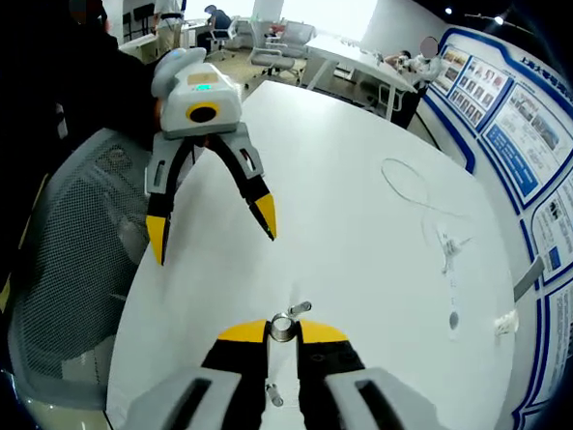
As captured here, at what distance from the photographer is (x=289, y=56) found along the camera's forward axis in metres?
2.192

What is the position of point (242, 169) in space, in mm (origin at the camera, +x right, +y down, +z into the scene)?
(-45, -47, 201)

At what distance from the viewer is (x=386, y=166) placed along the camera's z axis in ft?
1.564

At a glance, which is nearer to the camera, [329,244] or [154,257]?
[154,257]

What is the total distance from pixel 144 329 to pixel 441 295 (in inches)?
20.75

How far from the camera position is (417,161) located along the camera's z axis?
547 mm

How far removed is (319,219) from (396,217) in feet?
0.600

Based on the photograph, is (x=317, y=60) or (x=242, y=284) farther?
(x=317, y=60)

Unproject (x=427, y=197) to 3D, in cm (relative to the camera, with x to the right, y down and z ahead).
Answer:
(38.3, -5.2, 45.7)

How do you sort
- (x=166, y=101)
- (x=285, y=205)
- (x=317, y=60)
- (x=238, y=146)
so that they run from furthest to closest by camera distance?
(x=317, y=60) > (x=285, y=205) > (x=238, y=146) > (x=166, y=101)

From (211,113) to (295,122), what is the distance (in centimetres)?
38.7

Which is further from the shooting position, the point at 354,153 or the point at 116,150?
the point at 354,153

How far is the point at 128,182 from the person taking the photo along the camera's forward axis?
0.244 metres

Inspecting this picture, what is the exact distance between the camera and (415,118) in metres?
2.840

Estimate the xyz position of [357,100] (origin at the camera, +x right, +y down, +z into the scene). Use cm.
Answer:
(88.5, -144.4, 216.8)

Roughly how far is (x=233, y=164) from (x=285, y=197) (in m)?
0.156

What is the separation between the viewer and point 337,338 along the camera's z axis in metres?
0.080

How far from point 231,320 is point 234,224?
0.142 m

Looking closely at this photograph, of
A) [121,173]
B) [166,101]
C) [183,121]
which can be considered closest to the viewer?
[166,101]

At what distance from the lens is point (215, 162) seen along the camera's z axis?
0.365 meters

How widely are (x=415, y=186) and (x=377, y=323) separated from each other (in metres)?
0.376

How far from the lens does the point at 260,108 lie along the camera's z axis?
1.644 feet

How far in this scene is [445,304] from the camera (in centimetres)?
29.8
